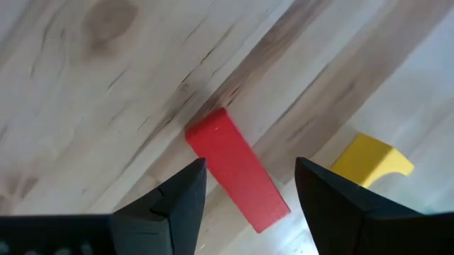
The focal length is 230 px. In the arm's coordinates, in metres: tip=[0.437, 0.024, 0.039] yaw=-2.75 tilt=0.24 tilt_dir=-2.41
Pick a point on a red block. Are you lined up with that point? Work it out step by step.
Red block: pixel (216, 141)
Spot straight below the gripper: (238, 146)
Error right in the picture ≈ -0.013 m
Error up in the picture ≈ 0.004 m
Picture right, in the arm's axes = (cos(yaw), sin(yaw)) = (cos(-2.75), sin(-2.75)) = (-0.924, -0.382)
Picture up, in the arm's axes = (-sin(yaw), cos(yaw)) = (0.382, -0.924)
Move = error right × picture right + error up × picture up = -0.013 × (-0.924, -0.382) + 0.004 × (0.382, -0.924) = (0.014, 0.001) m
Goal = tip + move = (0.437, 0.024) + (0.014, 0.001) = (0.451, 0.025) m
Distance to move = √(0.014² + 0.001²) = 0.014 m
Lined up (within 0.02 m)? 0.014 < 0.02, so yes
